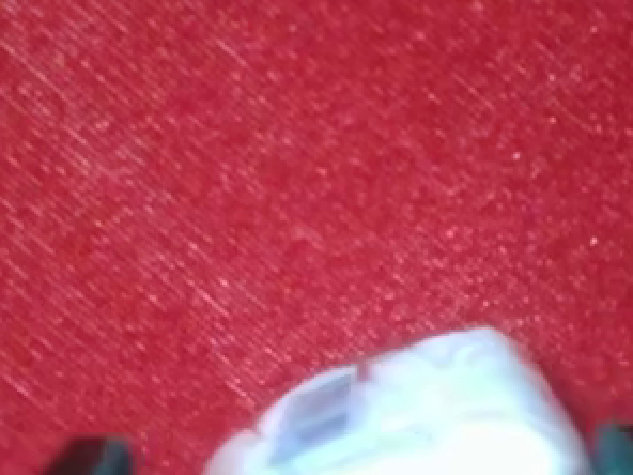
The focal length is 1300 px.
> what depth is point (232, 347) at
0.165 m
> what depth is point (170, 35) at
0.161 m
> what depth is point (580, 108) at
0.160 m
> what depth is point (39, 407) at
0.167 m
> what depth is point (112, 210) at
0.164 m
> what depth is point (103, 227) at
0.164 m
